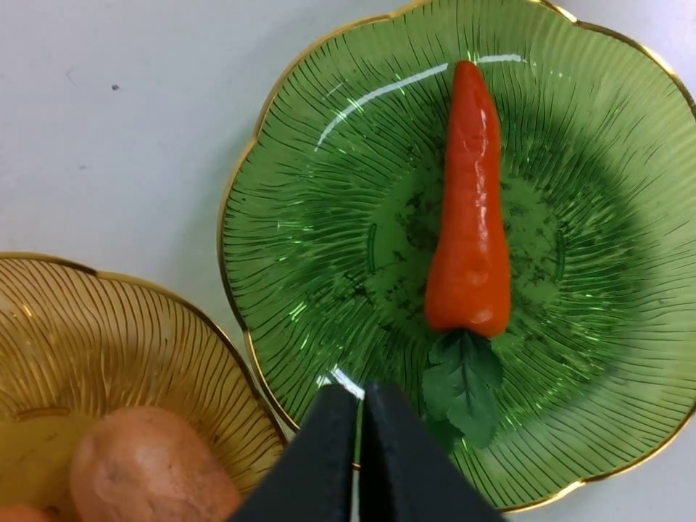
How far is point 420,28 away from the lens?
32.8 centimetres

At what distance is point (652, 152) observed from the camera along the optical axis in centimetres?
33.8

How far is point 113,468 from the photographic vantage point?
0.260 meters

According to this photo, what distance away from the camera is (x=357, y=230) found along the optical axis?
340mm

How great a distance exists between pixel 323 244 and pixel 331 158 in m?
0.044

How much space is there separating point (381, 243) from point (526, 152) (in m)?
0.094

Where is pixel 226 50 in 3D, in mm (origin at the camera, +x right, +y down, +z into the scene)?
(-66, -114, 356)

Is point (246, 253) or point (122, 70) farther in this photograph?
point (122, 70)

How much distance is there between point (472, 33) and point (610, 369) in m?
0.184

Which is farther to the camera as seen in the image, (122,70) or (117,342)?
(122,70)

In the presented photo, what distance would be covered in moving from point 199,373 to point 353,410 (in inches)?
8.37

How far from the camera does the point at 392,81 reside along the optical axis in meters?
0.338

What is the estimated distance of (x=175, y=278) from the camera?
33.4 centimetres

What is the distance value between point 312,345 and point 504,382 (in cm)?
10.1

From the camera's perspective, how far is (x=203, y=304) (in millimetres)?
332

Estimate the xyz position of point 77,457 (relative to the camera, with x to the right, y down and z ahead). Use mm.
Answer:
(-116, 84, 280)

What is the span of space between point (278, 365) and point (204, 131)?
132mm

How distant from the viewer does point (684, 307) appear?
32.5 cm

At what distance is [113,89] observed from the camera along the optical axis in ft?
1.143

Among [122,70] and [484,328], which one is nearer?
[484,328]

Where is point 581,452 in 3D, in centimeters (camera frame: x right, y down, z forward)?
(11.0, 9.1, 31.0)
